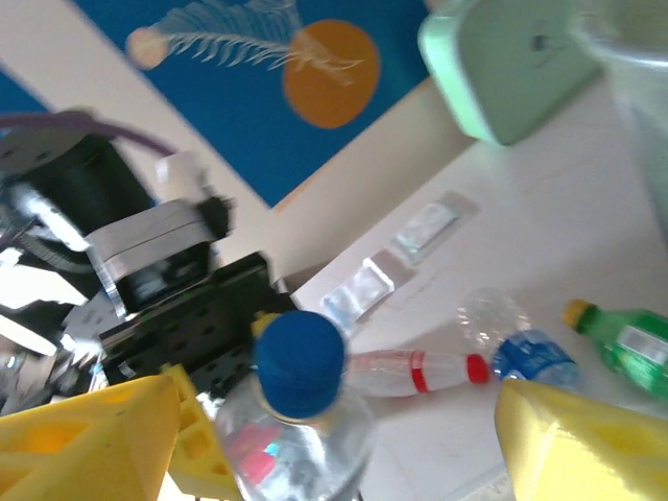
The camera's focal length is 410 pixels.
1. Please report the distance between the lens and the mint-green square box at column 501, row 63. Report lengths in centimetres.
57.1
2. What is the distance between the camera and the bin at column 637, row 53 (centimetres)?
19.9
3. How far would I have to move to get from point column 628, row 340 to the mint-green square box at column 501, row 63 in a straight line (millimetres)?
417
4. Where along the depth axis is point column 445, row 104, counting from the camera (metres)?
0.736
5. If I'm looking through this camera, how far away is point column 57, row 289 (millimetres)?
280
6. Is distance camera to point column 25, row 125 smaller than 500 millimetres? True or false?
true
